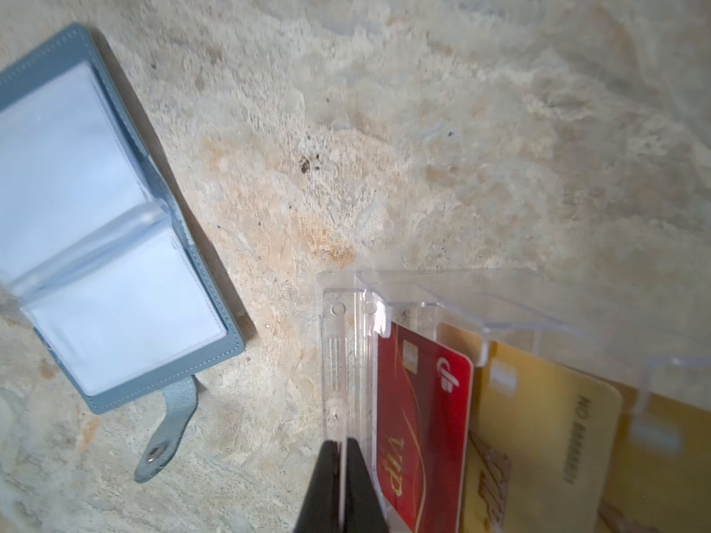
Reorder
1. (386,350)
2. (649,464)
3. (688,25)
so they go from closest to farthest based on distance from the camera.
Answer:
1. (649,464)
2. (386,350)
3. (688,25)

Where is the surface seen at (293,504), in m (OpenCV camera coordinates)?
(-0.041, 0.146, 0.183)

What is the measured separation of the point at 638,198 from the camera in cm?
16.2

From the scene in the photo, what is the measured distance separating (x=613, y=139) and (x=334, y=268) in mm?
146

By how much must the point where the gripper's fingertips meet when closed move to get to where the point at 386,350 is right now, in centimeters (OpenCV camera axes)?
(2.1, -2.3, 3.6)

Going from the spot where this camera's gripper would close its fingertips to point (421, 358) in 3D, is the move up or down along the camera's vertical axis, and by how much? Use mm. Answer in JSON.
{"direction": "up", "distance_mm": 24}

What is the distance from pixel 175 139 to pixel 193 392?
128 millimetres

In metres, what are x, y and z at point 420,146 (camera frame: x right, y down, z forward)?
(0.030, -0.053, 0.152)

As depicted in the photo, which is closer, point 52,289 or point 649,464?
point 649,464

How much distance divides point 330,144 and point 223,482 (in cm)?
20.1

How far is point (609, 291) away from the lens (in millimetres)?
170

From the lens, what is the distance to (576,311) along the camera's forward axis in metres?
0.170

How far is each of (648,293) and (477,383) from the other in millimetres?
134

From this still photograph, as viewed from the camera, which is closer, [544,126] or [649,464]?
[649,464]

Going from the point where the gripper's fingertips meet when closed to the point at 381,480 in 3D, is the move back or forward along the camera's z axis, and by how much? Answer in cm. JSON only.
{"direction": "forward", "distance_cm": 4.8}

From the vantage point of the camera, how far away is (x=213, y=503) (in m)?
0.180

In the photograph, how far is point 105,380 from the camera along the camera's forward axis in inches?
6.10

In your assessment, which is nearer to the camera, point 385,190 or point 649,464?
point 649,464

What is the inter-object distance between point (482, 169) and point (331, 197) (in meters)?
0.075

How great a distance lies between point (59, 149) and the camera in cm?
13.3

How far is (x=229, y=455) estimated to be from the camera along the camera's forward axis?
175mm

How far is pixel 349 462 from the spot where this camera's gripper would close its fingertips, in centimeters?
1.4

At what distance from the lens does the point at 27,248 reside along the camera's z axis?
13.9 cm

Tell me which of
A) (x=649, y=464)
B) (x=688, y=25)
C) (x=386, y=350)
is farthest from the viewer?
(x=688, y=25)

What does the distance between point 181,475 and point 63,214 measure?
158mm

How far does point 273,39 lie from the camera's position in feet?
0.461

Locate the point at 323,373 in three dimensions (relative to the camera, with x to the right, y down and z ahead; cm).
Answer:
(-1.9, 5.9, 16.9)
